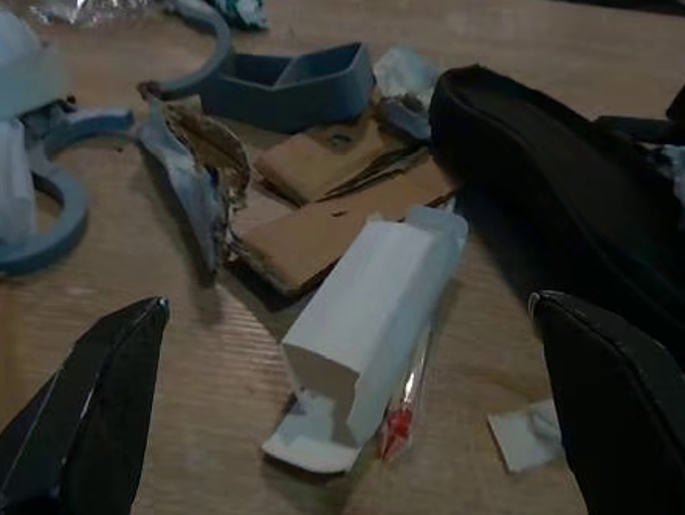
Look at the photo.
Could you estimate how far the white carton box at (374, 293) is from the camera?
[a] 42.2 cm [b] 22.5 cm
b
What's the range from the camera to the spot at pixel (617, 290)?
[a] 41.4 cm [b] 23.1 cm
b
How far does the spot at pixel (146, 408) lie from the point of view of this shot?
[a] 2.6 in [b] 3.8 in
b
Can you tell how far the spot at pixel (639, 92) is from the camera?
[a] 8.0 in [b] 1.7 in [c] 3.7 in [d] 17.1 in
d
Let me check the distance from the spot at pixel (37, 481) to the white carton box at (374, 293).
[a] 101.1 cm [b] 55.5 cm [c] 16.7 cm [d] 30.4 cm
c
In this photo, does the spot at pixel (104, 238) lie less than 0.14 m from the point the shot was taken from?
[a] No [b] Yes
a
